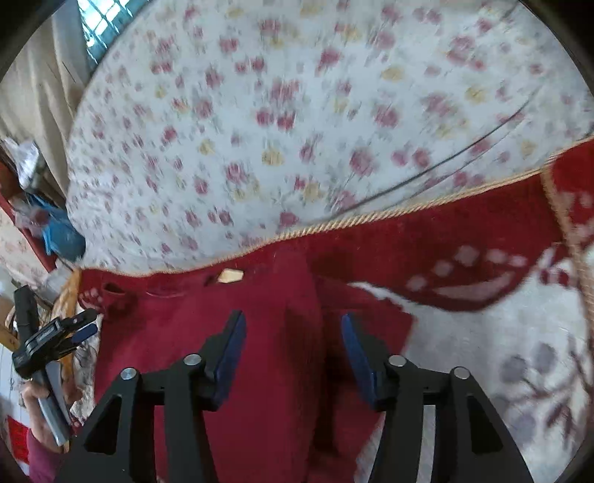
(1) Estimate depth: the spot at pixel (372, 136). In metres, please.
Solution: That's 0.208 meters.
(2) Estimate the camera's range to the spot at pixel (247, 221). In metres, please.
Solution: Depth: 0.307 meters.
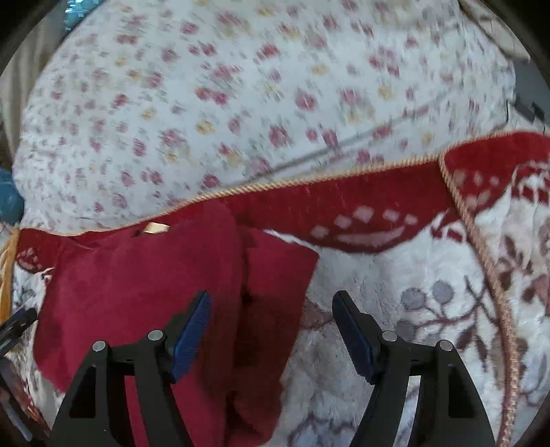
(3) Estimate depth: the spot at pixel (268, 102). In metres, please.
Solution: That's 0.237 meters.
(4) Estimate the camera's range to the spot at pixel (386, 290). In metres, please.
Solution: Depth: 0.156 meters.
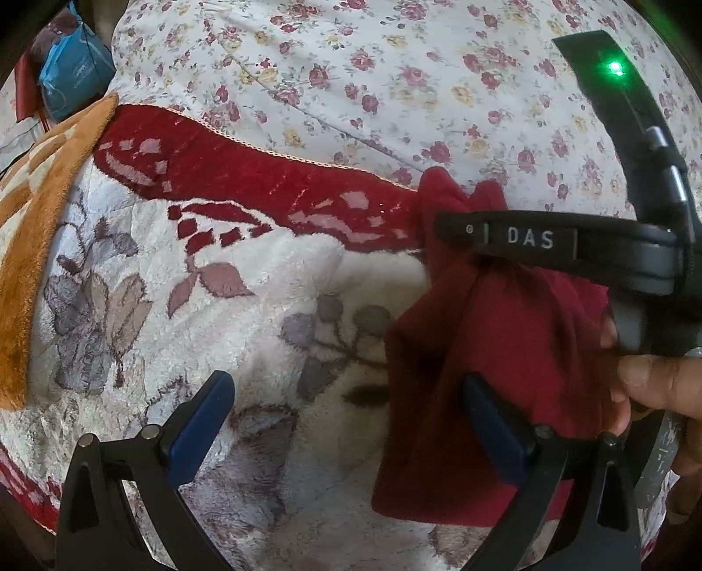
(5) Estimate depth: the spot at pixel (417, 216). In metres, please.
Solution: That's 0.255 meters.
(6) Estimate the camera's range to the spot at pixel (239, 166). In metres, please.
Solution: Depth: 0.267 meters.
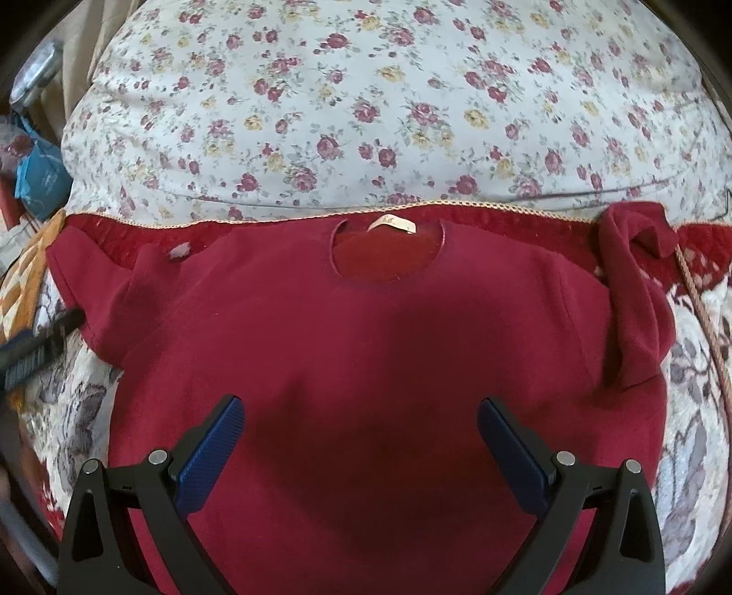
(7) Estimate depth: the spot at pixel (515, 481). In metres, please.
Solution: That's 0.071 meters.
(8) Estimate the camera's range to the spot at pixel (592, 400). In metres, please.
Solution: Depth: 0.122 meters.
